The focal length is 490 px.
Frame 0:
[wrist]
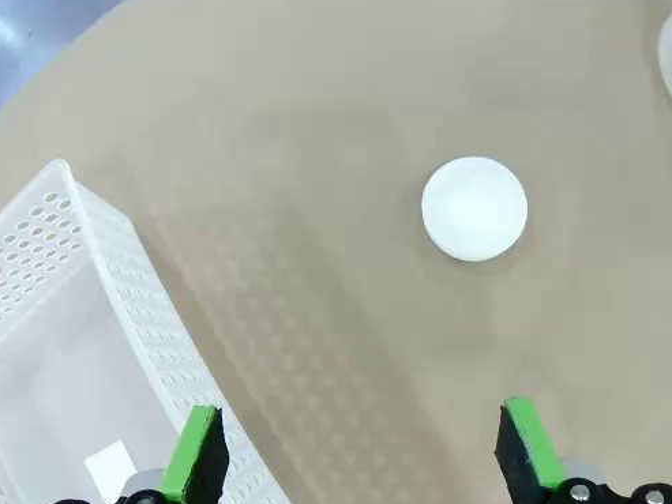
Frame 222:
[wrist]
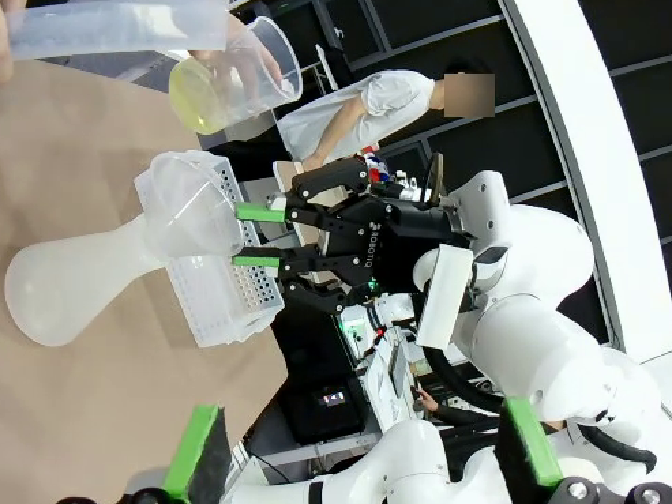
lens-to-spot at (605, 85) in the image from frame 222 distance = 3663 millimeters
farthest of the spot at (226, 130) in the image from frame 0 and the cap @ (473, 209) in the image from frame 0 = the spot at (226, 130) in the image from frame 0
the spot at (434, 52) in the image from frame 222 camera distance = 4347 millimeters
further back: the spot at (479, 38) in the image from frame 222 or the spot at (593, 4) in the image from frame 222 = the spot at (479, 38) in the image from frame 222
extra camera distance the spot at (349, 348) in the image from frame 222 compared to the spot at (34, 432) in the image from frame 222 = 1530 millimeters
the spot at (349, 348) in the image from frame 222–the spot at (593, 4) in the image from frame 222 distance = 3898 millimeters
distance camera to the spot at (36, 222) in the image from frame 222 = 458 millimeters
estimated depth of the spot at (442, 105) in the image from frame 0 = 268 millimeters
